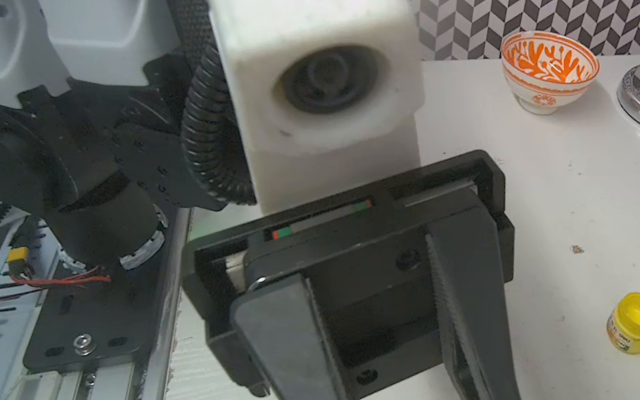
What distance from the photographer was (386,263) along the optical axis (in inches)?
5.67

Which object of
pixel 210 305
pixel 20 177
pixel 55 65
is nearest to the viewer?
pixel 210 305

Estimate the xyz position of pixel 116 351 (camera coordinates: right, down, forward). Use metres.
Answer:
(-0.125, 0.093, 0.348)

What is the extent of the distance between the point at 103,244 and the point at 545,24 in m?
0.583

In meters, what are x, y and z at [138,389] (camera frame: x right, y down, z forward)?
(-0.111, 0.116, 0.342)

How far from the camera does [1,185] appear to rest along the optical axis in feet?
1.077

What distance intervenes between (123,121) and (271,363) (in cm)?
16.8

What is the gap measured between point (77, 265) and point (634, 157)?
54.7cm

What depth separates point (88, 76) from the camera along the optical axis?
9.79 inches

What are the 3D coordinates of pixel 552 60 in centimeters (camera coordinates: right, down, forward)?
(28.6, -16.2, 53.0)

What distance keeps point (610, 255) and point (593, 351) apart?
0.350 feet

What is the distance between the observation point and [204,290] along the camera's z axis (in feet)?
0.511

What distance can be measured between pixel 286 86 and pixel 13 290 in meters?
0.378

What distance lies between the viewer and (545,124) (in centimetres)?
52.9

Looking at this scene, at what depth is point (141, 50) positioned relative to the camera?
0.221 m

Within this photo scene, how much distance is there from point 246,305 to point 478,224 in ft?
0.230

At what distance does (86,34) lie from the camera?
0.234 m

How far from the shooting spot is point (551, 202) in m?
0.435

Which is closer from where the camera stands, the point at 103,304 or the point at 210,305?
the point at 210,305

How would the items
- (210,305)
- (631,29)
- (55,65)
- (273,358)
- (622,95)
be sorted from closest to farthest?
1. (273,358)
2. (210,305)
3. (55,65)
4. (622,95)
5. (631,29)

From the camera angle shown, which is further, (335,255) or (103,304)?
(103,304)

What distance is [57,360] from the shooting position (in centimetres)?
34.7
